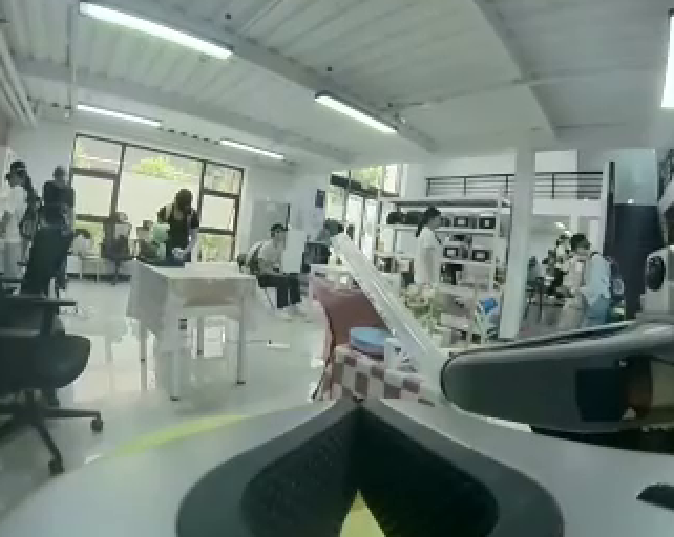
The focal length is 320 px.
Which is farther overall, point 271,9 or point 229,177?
point 229,177

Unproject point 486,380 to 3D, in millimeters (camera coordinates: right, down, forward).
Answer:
(63, 49, 124)

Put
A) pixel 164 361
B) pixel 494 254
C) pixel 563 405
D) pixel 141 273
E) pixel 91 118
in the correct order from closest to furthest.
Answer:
1. pixel 563 405
2. pixel 141 273
3. pixel 164 361
4. pixel 494 254
5. pixel 91 118

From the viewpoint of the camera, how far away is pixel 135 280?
2.242 m

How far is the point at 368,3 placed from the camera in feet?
6.584

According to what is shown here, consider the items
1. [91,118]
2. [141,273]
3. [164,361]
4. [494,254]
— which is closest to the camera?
[141,273]

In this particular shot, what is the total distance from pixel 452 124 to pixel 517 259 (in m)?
2.106

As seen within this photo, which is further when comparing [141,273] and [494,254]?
[494,254]

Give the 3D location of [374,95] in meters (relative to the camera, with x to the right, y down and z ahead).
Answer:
(0.457, -2.163, 3.594)

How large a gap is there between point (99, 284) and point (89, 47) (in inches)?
146.82

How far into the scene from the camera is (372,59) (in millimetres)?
2816

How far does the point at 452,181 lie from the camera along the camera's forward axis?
537.8 cm

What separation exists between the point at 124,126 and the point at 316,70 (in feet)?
11.926

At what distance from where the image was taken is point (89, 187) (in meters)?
4.567

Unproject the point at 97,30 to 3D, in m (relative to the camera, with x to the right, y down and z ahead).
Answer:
(-2.505, -2.391, 2.315)

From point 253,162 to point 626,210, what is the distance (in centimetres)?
816.6

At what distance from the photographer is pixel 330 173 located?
5.118 metres

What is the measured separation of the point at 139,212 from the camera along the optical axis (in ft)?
16.246

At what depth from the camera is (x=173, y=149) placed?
16.020 ft

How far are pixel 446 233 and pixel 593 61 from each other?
2832 mm

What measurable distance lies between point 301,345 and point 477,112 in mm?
3573

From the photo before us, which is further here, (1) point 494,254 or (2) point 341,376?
(1) point 494,254

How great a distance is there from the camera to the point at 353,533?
0.361 metres
